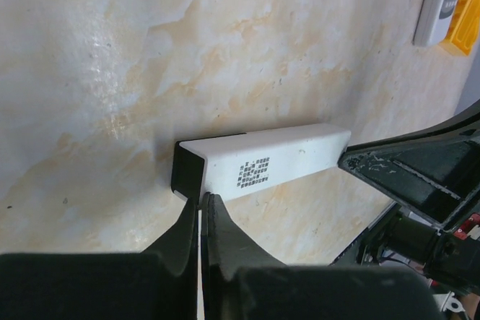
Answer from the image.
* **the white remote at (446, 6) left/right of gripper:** Right.
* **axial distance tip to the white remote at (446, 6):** 23.4cm.
